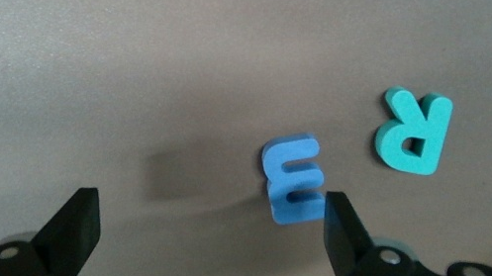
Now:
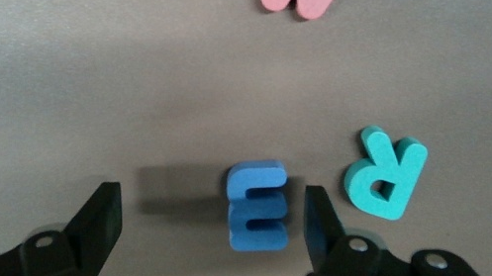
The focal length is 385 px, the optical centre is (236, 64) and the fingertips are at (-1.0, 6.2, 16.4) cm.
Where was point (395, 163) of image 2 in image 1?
[422, 119]
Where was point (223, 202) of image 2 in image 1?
[262, 179]
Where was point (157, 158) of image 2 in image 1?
[191, 146]
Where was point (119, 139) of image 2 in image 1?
[153, 133]
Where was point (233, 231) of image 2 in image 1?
[274, 206]
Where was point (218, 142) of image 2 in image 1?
[248, 123]
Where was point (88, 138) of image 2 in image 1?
[124, 134]
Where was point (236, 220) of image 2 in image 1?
[276, 194]
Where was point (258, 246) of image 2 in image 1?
[301, 217]
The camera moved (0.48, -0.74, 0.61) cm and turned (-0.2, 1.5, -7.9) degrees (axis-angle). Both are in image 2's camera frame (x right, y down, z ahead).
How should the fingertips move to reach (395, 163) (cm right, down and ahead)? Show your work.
In image 1: (422, 119)
Lens distortion: small
With the camera's turn undone = (422, 119) rotated by (0.2, -1.5, 7.9) degrees = (401, 141)
Parallax in y = 141 - 163 = -22 px
Pixels from centre = 141 - 64 = 77 px
Depth = (focal length × move down - pixels from centre × move ahead) / parallax = (385 × (-0.74) - 77 × 0.61) / (-22) = (-284.9 - 46.97) / (-22) = -331.87 / (-22) = 15.1 cm
Right of the camera = (x - centre x) × depth / focal length = (395 - 236) × 15.1 / 385 = 6.2 cm
Down from the camera = (y - centre y) × depth / focal length = (163 - 64) × 15.1 / 385 = 3.9 cm
Offset = (right, down, depth) - fingertips = (6.2, 3.9, 15.1) - (-1.0, 6.2, 16.4) = (7.2, -2.3, -1.3) cm
Between the fingers? no
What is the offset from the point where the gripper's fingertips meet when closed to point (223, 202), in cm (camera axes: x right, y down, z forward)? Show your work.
In image 1: (262, 179)
Lens distortion: small
With the camera's turn undone = (262, 179) rotated by (0.2, -1.5, 7.9) degrees = (236, 179)
Parallax in y = 179 - 202 = -23 px
Pixels from centre = 179 - 64 = 115 px
Depth = (focal length × move down - pixels from centre × move ahead) / parallax = (385 × (-0.74) - 115 × 0.61) / (-23) = (-284.9 - 70.15) / (-23) = -355.05 / (-23) = 15.4 cm
Right of the camera = (x - centre x) × depth / focal length = (223 - 236) × 15.4 / 385 = -0.5 cm
Down from the camera = (y - centre y) × depth / focal length = (202 - 64) × 15.4 / 385 = 5.5 cm
Offset = (right, down, depth) - fingertips = (-0.5, 5.5, 15.4) - (-1.0, 6.2, 16.4) = (0.5, -0.7, -1.0) cm
Between the fingers? yes
